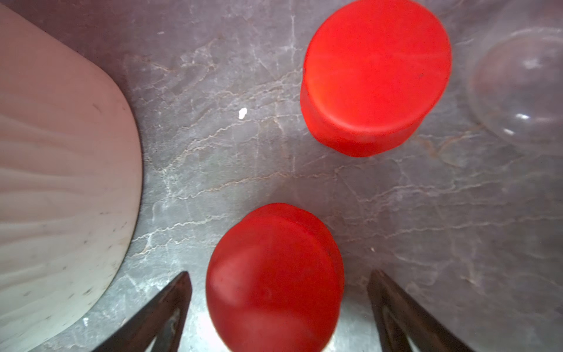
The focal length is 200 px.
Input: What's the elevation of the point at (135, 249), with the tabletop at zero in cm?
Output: 0.0 centimetres.
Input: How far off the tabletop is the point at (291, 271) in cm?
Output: 3.4 centimetres.
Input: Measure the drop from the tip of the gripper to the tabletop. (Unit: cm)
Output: 2.4 centimetres.
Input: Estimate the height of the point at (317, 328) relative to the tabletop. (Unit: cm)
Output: 3.3 centimetres.
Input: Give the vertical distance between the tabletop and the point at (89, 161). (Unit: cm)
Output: 3.8 centimetres.
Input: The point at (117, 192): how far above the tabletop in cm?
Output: 2.0 centimetres.
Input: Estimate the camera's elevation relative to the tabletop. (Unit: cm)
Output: 12.2 centimetres.
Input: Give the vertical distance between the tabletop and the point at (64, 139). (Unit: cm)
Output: 5.0 centimetres.
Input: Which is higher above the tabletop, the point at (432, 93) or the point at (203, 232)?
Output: The point at (432, 93).
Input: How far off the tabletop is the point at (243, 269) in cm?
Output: 3.4 centimetres.
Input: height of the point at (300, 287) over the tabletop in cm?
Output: 3.4 centimetres.
